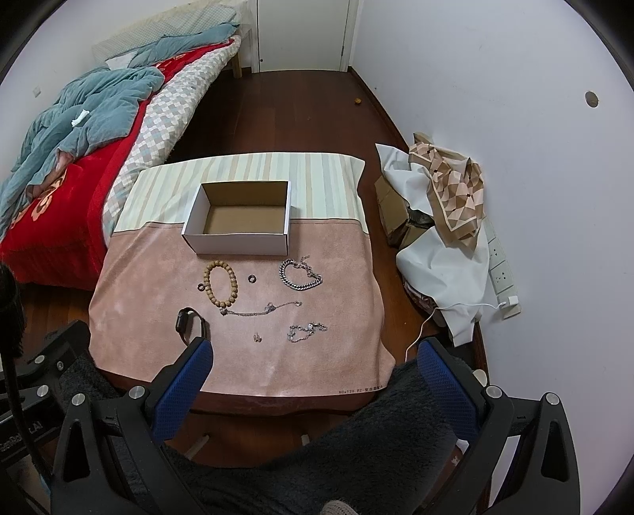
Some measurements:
Taking 740 mm as the threshold, is pixel (147, 379) beyond it from the camera?
A. Yes
B. No
=> B
Taking 300 mm as the threshold, is pixel (331, 316) beyond it from the camera?
A. Yes
B. No
=> A
Taking 2000 mm as the threshold, is pixel (402, 118) beyond it from the camera?
A. Yes
B. No
=> B
Taking 600 mm as the threshold, is pixel (321, 109) beyond it from the camera?
A. No
B. Yes
=> B
